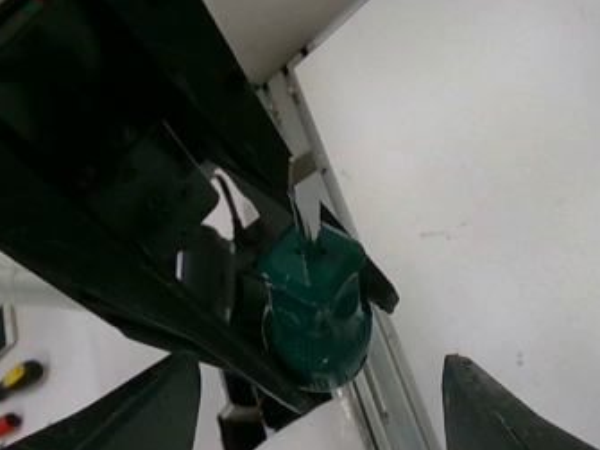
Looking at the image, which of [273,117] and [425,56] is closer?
[425,56]

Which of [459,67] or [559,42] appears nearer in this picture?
[559,42]

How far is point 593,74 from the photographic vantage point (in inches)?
19.93

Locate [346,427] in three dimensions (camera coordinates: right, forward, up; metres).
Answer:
(0.037, 0.548, -0.161)

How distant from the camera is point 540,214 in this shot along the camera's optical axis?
1.643ft

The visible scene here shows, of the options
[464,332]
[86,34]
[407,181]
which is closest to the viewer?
[86,34]

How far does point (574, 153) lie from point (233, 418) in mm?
376

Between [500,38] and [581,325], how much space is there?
248 millimetres

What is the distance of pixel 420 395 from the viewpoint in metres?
0.522

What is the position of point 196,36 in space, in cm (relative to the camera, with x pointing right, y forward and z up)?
(-2.7, 19.2, 4.9)

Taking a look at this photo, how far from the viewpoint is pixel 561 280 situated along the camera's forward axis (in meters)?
0.474

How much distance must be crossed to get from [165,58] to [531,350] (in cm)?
36.8

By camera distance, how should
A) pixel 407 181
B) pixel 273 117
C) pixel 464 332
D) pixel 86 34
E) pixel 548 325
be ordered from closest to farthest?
pixel 86 34 < pixel 548 325 < pixel 464 332 < pixel 407 181 < pixel 273 117

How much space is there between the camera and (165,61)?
19.0cm

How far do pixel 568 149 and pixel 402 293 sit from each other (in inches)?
6.60

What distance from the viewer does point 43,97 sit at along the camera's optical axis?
19.2 centimetres

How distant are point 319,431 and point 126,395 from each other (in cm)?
47.3

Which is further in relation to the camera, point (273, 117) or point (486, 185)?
point (273, 117)

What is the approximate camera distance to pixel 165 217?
0.801 feet

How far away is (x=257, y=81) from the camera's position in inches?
31.77

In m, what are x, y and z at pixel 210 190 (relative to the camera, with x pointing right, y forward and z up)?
(-0.031, 0.253, 0.012)

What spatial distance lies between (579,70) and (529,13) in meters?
0.075

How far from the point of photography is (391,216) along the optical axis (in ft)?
1.946
